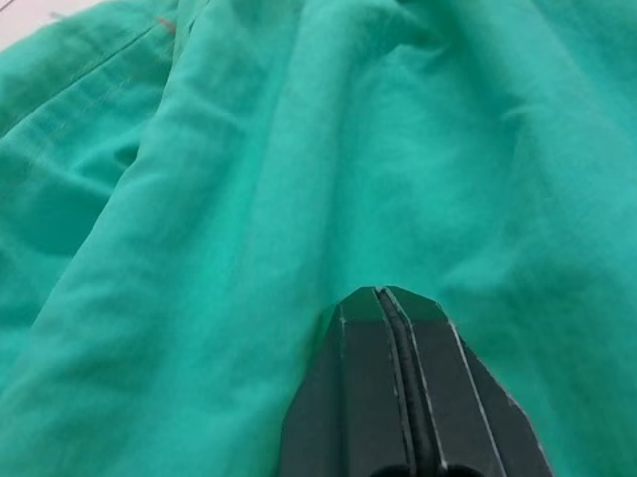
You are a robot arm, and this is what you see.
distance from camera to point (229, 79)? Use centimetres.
Roughly 12.4 cm.
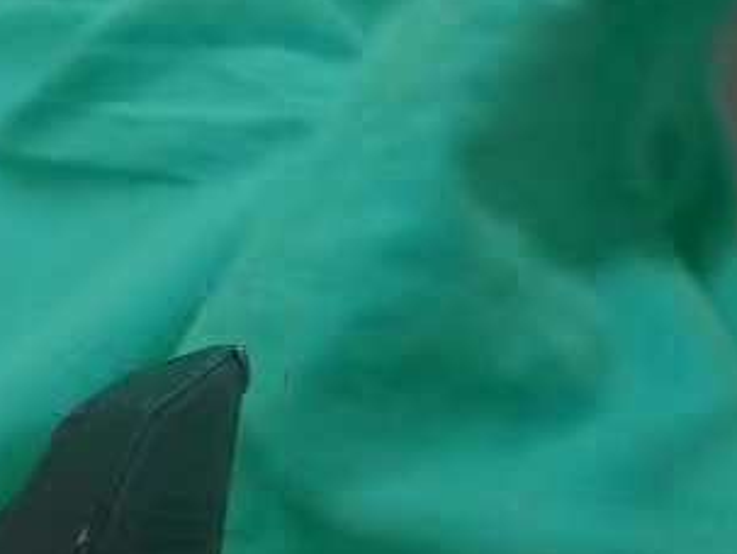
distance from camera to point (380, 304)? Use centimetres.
Roughly 13.8 cm.
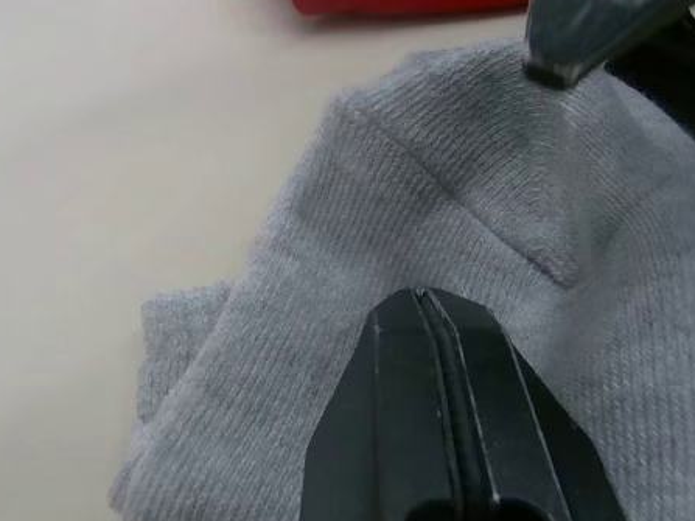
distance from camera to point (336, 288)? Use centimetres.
Roughly 10.4 cm.
